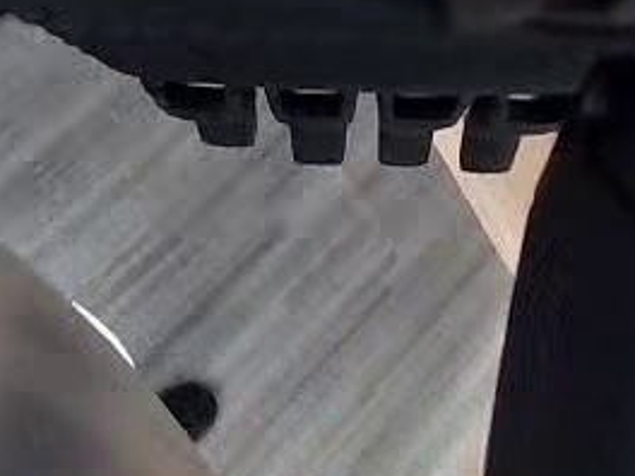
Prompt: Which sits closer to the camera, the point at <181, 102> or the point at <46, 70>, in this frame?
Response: point at <181, 102>

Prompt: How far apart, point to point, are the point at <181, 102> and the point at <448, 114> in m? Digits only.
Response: 0.039

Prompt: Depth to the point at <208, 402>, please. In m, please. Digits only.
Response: 0.725

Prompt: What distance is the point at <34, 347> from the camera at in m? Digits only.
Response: 0.138

